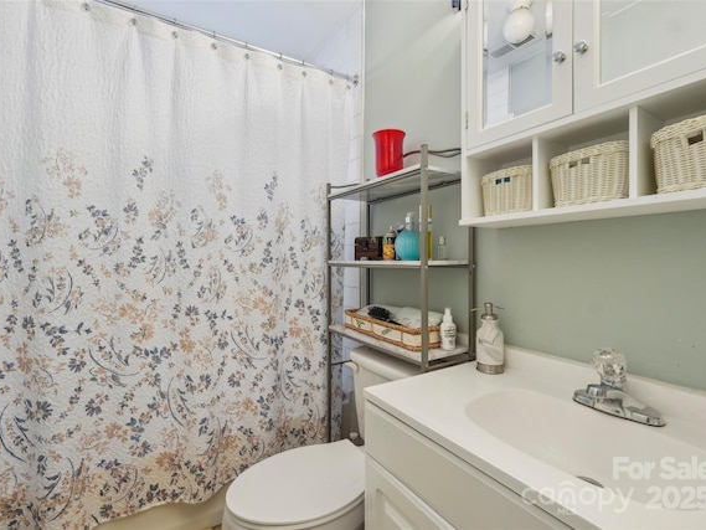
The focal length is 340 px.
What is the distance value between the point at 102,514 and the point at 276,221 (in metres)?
1.24

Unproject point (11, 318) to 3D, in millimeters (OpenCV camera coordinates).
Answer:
(-1087, 170, 1040)

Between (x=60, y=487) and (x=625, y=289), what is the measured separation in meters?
1.77

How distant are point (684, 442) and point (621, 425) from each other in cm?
9

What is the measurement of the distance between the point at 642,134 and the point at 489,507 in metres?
0.74

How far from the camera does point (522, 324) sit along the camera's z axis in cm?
102

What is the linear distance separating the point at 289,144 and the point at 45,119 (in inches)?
33.3

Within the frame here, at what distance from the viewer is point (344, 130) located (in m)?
1.67

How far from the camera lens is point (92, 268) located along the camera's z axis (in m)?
1.14

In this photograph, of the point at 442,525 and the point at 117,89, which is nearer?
the point at 442,525

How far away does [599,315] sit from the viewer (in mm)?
858

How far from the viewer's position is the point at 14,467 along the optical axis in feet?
3.45

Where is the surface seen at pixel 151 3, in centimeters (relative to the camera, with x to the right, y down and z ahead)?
(-97, -126, 159)

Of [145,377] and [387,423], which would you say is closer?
[387,423]

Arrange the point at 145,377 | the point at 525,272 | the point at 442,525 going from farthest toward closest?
the point at 145,377, the point at 525,272, the point at 442,525

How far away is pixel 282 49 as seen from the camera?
2.00m

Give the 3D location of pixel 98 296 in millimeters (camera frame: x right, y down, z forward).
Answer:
(-887, 108, 1147)

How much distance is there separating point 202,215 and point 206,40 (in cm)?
70

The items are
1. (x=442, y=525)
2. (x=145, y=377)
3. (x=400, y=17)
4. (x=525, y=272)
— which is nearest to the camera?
(x=442, y=525)

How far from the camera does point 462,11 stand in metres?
0.97

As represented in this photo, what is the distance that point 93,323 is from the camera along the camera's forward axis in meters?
1.14

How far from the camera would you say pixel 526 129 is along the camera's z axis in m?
0.82

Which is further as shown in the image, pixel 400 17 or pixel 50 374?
pixel 400 17
